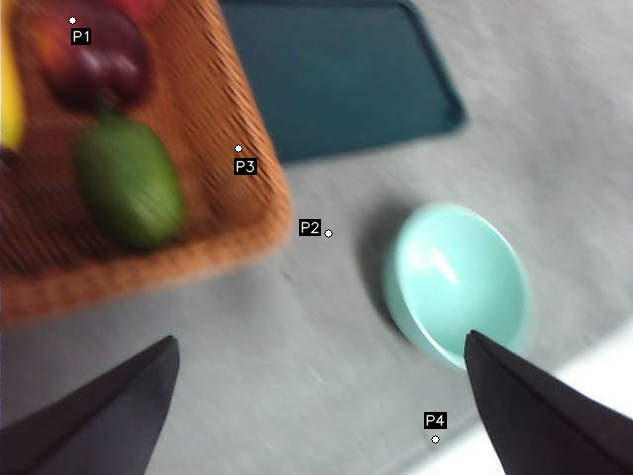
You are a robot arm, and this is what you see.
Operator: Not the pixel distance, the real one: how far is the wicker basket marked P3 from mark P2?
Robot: 10.6cm
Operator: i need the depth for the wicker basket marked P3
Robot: 29.9cm
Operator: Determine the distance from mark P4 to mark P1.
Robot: 37.3cm
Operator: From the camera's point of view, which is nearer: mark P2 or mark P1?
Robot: Mark P1
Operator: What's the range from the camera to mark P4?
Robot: 34.6cm
